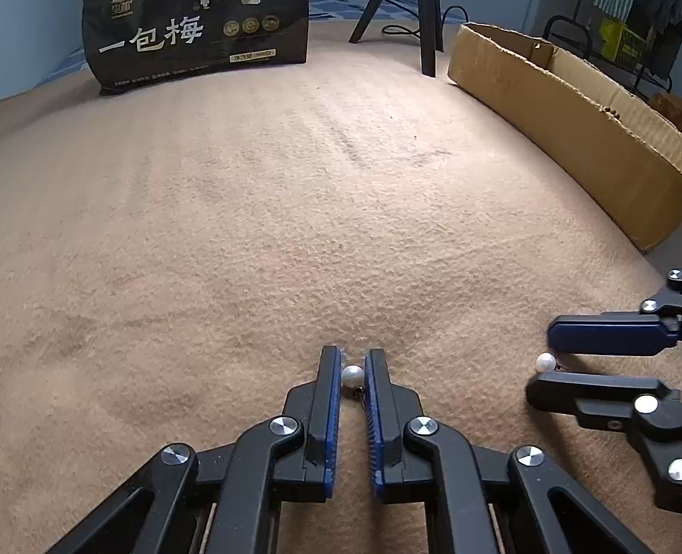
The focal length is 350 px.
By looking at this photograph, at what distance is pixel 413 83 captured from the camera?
0.940ft

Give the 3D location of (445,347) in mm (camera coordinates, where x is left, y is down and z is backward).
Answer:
(-41, 28, -130)

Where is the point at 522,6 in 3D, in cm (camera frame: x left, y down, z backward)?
(-108.5, -162.5, -139.1)

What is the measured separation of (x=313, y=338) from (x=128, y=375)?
0.248 feet

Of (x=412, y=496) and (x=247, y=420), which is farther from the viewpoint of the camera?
(x=247, y=420)

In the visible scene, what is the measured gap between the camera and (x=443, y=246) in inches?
6.29

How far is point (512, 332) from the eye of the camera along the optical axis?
13.5 centimetres

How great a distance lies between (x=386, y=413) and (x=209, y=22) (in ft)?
1.17

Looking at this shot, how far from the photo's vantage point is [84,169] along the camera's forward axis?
0.19 metres

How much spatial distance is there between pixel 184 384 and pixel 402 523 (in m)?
0.09

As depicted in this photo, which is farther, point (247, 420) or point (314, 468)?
point (247, 420)

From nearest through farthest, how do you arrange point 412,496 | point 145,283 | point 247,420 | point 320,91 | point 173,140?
point 412,496 < point 247,420 < point 145,283 < point 173,140 < point 320,91

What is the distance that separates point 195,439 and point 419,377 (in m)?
0.08

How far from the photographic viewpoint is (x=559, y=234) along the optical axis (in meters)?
0.17

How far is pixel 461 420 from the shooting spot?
0.370 feet

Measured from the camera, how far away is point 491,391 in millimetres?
119

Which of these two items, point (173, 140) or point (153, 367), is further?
point (173, 140)

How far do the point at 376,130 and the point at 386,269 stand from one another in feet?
0.39

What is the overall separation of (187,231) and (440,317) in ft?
0.40

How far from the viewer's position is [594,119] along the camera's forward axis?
0.17m

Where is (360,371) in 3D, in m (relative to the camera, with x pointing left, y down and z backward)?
(-0.007, 0.034, -0.121)

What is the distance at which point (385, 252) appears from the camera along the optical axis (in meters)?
0.16

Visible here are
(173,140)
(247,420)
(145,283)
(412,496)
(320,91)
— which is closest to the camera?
(412,496)
